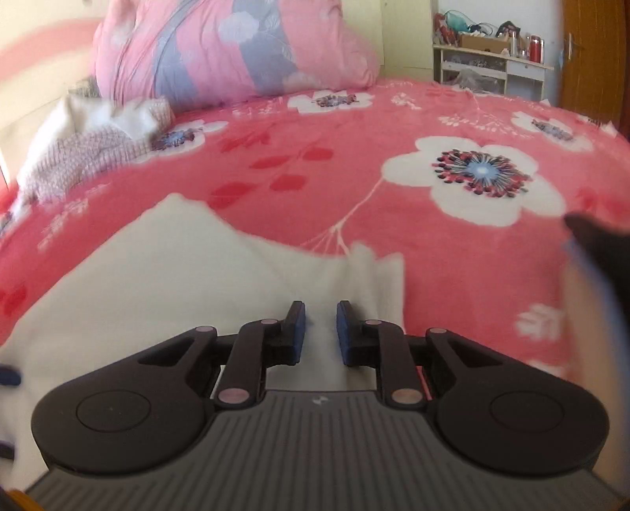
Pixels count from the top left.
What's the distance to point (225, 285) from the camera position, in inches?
Looks like 6.1 inches.
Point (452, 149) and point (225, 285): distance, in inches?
About 14.6 inches, straight-line.
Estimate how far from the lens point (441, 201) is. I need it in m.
The camera is 0.274 meters from point (441, 201).
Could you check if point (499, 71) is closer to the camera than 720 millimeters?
no
